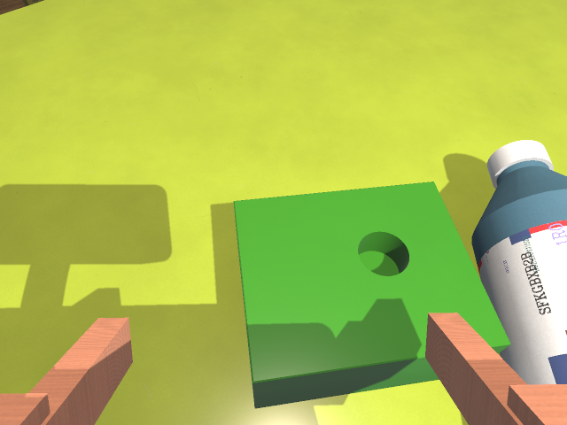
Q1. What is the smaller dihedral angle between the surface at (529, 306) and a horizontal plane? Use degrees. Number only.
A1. 61

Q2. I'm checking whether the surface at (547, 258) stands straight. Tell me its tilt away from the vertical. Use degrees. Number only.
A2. 49

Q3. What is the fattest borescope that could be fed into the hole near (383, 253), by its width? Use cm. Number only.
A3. 2.2

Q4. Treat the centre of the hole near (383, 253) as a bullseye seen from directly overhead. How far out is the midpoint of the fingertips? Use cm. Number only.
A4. 6.3

